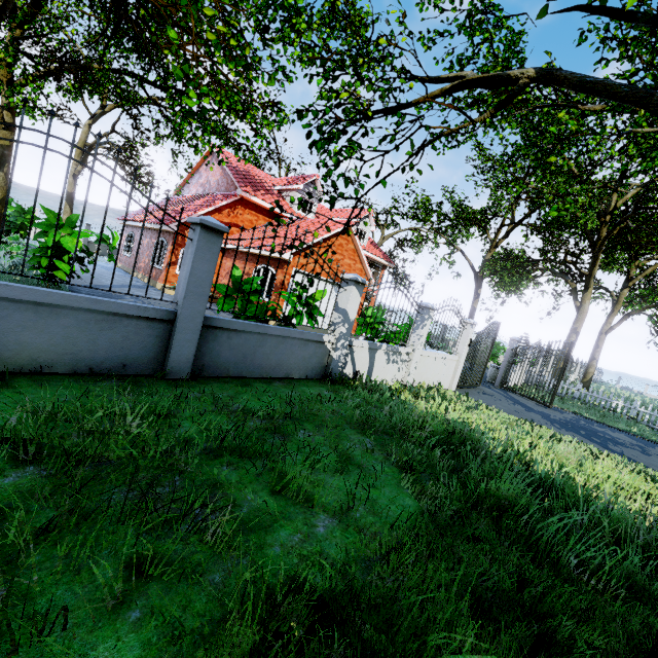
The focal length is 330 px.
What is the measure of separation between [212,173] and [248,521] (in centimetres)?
2372

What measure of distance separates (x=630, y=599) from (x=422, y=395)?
522 centimetres

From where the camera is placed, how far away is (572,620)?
82.7 inches

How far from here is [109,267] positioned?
21.7m

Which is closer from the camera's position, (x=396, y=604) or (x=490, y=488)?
(x=396, y=604)

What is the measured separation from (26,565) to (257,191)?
66.5 ft

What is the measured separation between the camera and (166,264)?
674 inches

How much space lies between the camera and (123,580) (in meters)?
1.71

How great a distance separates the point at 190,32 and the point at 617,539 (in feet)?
38.5

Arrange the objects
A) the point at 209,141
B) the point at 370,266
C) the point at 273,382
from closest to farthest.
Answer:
1. the point at 273,382
2. the point at 209,141
3. the point at 370,266

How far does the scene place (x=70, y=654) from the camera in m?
1.35

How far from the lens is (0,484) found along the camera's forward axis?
2.08m

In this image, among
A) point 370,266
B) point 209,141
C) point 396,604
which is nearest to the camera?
point 396,604

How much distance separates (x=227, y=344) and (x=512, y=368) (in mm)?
16484

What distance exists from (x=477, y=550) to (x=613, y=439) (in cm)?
1191

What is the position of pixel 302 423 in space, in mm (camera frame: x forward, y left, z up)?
(4387, 350, -1254)

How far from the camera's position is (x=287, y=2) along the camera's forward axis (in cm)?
526

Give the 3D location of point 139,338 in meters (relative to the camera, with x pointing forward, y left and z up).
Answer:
(4.37, 2.52, -0.13)

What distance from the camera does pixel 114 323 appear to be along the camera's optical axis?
4125 mm

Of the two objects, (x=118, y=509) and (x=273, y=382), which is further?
(x=273, y=382)

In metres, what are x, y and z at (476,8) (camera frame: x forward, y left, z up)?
(7.14, -3.20, 6.95)

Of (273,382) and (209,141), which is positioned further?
(209,141)

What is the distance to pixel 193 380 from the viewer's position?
189 inches
